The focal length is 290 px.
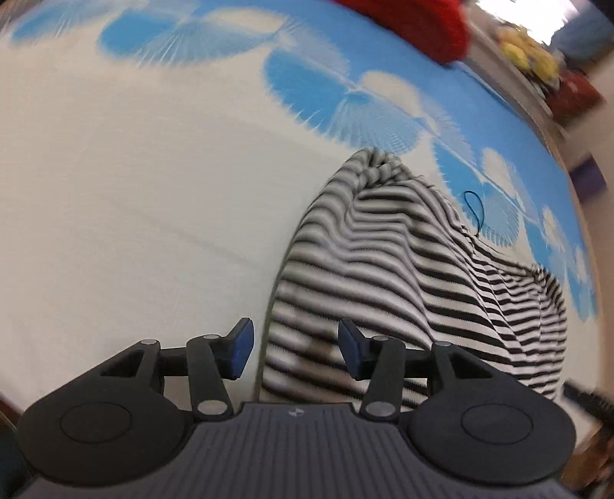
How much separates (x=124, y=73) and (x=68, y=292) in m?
0.269

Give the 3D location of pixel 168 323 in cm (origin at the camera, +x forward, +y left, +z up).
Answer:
(19.7, 10.1, -5.0)

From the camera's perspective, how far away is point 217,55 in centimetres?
31.1

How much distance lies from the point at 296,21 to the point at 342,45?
106 millimetres

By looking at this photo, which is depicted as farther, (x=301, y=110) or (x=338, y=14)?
(x=338, y=14)

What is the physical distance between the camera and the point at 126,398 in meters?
0.056

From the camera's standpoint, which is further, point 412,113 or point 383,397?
point 412,113

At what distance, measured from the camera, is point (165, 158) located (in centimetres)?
23.9

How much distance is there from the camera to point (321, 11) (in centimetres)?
48.6

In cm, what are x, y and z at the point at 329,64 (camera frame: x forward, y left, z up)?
(39.4, -4.7, 31.8)

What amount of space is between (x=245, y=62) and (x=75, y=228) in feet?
0.989

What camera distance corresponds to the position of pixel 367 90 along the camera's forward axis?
403 millimetres

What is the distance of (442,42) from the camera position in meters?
0.557

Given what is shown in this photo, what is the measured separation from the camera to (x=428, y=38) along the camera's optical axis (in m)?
0.567

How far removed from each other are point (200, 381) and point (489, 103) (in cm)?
105.6

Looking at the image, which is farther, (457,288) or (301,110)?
(301,110)

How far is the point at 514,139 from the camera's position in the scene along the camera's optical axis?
0.675 m

